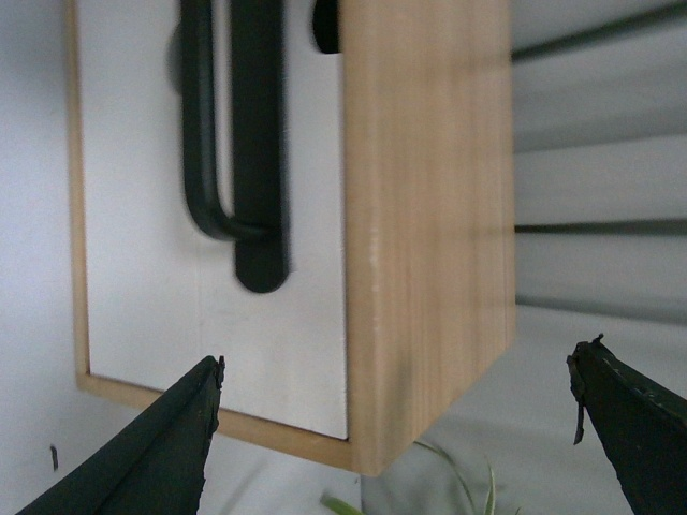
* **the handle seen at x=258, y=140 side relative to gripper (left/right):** left
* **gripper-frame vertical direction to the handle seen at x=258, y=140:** up
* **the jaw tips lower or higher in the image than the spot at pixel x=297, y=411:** higher
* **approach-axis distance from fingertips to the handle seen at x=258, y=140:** 8.6 centimeters
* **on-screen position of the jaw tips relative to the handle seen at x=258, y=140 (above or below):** below
